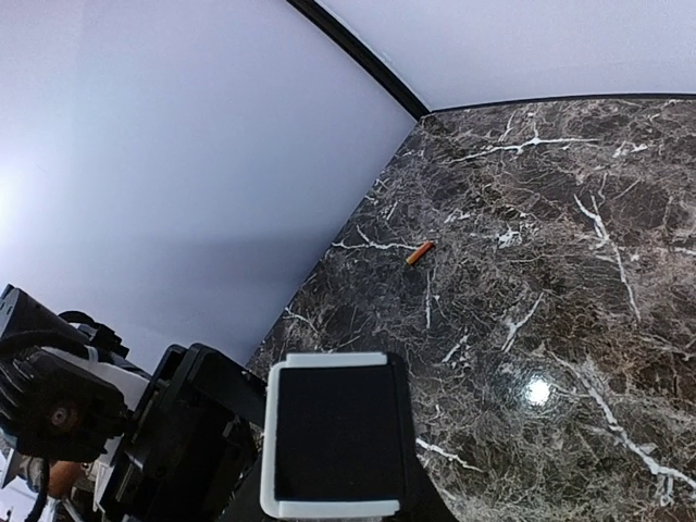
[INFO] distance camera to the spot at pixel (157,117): 61.0 centimetres
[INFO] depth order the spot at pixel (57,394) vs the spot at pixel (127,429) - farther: the spot at pixel (127,429)
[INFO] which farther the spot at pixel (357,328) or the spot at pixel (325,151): the spot at pixel (325,151)
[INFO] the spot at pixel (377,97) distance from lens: 77.0 centimetres
